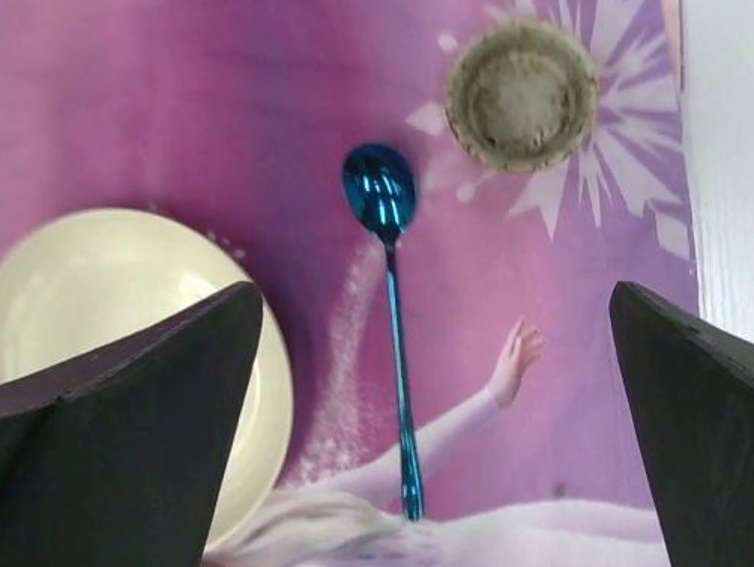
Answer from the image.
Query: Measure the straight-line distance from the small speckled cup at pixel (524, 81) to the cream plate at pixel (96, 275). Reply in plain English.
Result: Roughly 26.4 cm.
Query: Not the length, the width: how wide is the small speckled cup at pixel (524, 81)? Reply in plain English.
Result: About 7.1 cm.
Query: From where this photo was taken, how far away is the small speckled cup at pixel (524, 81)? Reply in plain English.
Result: Maybe 30.5 cm.
